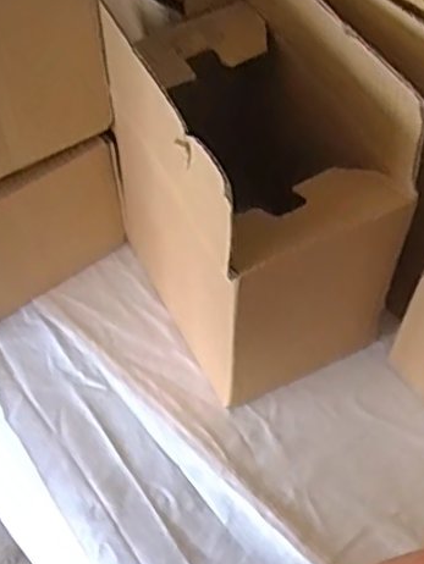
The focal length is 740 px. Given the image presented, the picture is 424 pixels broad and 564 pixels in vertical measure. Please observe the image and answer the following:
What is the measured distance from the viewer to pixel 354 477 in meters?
0.518

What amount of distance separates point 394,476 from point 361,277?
5.68 inches

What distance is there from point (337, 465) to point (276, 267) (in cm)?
17.1

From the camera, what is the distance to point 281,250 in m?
0.434

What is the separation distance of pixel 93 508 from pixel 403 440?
230 millimetres

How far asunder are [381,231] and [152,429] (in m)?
0.214

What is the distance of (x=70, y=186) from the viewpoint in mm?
558

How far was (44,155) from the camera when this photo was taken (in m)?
0.539

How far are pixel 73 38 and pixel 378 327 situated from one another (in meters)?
0.300

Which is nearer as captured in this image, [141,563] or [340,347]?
[141,563]

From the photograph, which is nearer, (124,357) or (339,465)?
(339,465)

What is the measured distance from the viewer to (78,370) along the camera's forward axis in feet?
1.875

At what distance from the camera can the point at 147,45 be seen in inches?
22.35

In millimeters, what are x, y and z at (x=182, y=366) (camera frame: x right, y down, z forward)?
(-23, 67, 569)

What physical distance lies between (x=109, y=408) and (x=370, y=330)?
0.206 m

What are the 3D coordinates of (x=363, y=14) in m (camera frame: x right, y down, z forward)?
(0.092, -0.163, 0.487)

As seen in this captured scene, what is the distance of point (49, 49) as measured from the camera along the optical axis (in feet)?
1.658

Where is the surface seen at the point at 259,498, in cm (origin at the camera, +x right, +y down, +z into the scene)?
(3.3, 15.3, 50.5)

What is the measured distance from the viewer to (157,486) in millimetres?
511

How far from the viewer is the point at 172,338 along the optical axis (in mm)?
593
